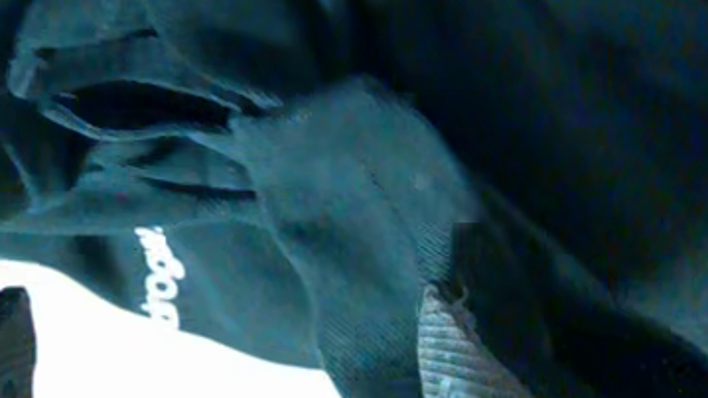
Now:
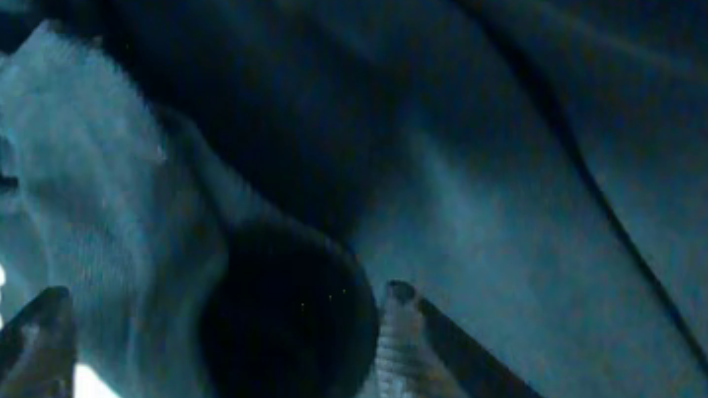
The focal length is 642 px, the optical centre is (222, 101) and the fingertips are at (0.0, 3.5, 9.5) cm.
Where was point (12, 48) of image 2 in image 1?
[289, 91]
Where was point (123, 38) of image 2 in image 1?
[387, 65]
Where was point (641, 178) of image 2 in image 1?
out of view
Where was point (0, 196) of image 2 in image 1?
[209, 208]
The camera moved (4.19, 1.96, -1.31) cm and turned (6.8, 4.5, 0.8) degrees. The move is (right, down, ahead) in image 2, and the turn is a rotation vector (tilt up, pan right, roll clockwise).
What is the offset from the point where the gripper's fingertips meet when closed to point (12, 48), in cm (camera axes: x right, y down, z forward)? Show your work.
Same point in image 1: (289, 91)
Lens distortion: small
Without the rotation = (289, 91) rotated by (-6.8, -4.5, -0.8) degrees = (239, 167)
Shift in x = 239 − 12 = 227 px
Pixels from centre = 239 − 222 = 17 px
Depth = (focal length × move right − pixels from centre × move ahead) / shift = (642 × 4.19 − 17 × (-1.31)) / 227 = (2689.98 − (-22.27)) / 227 = 2712.25 / 227 = 11.9 cm
Right of the camera = (x − centre x) × depth / focal length = (12 − 222) × 11.9 / 642 = -3.9 cm
Down from the camera = (y − centre y) × depth / focal length = (48 − 101) × 11.9 / 642 = -1.0 cm
Offset = (right, down, depth) − fingertips = (-3.9, -1.0, 11.9) − (0.0, 3.5, 9.5) = (-3.9, -4.5, 2.4) cm
Between the fingers? no
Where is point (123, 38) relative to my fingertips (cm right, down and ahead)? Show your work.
Same point in image 1: (387, 65)
Lens distortion: small
Without the rotation = (387, 65) rotated by (-6.8, -4.5, -0.8) degrees = (334, 139)
Shift in x = 334 − 123 = 211 px
Pixels from centre = 334 − 222 = 112 px
Depth = (focal length × move right − pixels from centre × move ahead) / shift = (642 × 4.19 − 112 × (-1.31)) / 211 = (2689.98 − (-146.72)) / 211 = 2836.7 / 211 = 13.4 cm
Right of the camera = (x − centre x) × depth / focal length = (123 − 222) × 13.4 / 642 = -2.1 cm
Down from the camera = (y − centre y) × depth / focal length = (38 − 101) × 13.4 / 642 = -1.3 cm
Offset = (right, down, depth) − fingertips = (-2.1, -1.3, 13.4) − (0.0, 3.5, 9.5) = (-2.1, -4.8, 3.9) cm
Between the fingers? no
